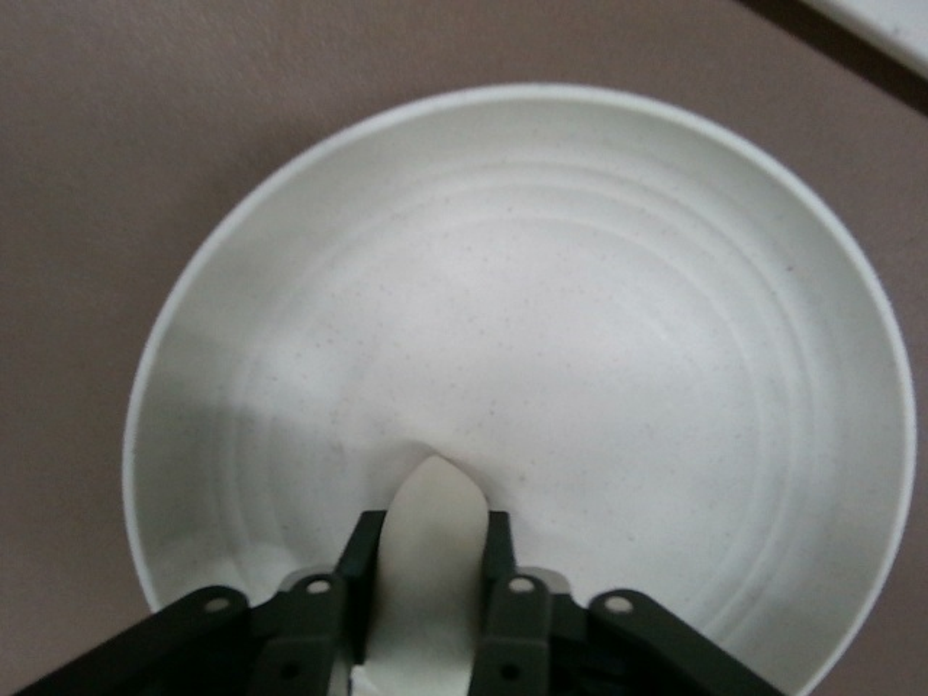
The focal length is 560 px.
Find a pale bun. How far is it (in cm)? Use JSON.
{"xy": [427, 500], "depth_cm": 14.2}
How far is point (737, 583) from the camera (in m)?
0.163
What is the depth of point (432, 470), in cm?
15.1
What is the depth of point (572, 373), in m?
0.153
